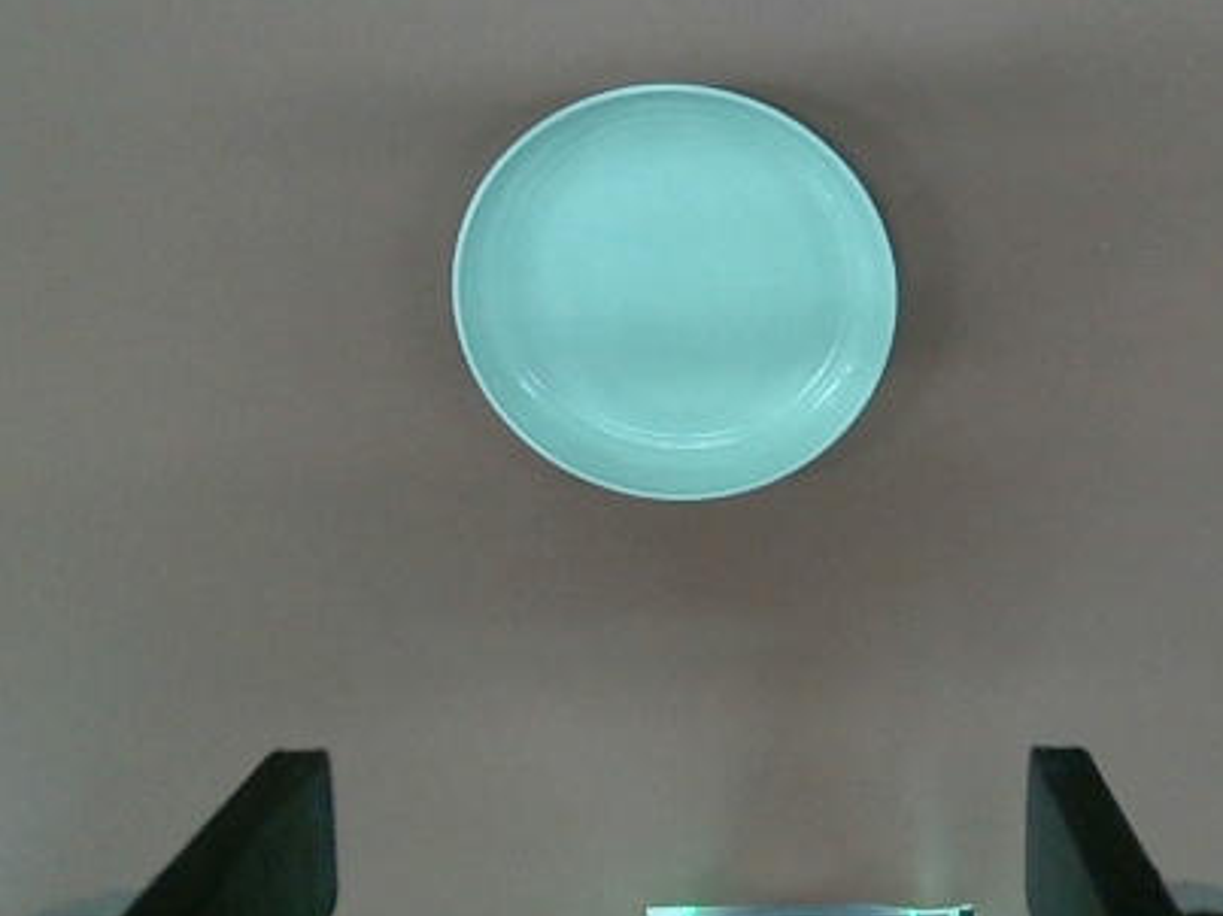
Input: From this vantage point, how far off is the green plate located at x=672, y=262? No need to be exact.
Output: Roughly 0.54 metres.
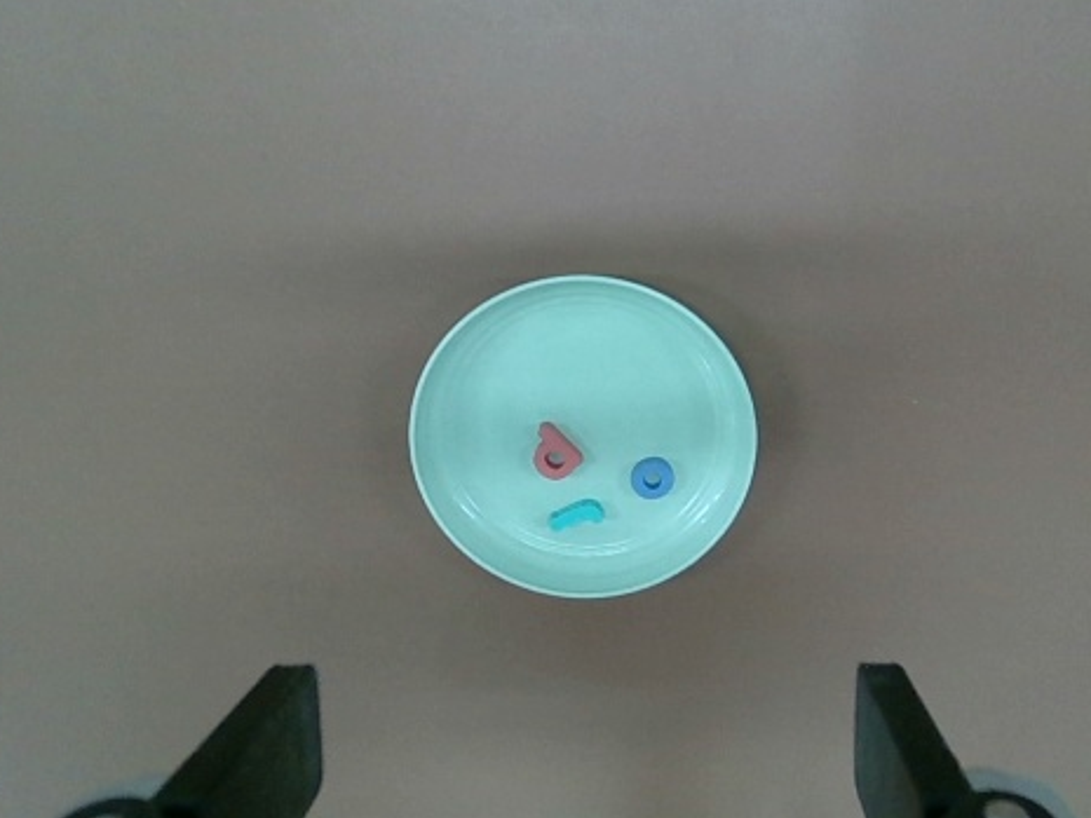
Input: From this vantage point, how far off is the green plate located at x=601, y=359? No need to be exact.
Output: Roughly 0.53 metres.
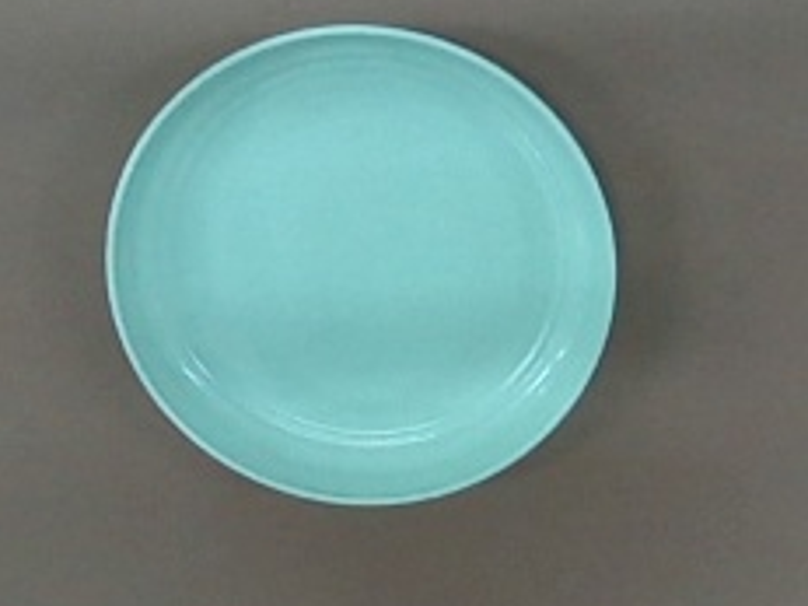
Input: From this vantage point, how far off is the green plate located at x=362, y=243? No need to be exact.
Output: Roughly 0.55 metres.
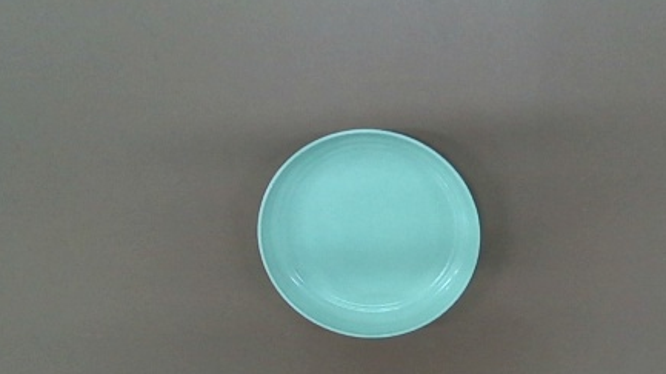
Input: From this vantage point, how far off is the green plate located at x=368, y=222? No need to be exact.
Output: Roughly 0.55 metres.
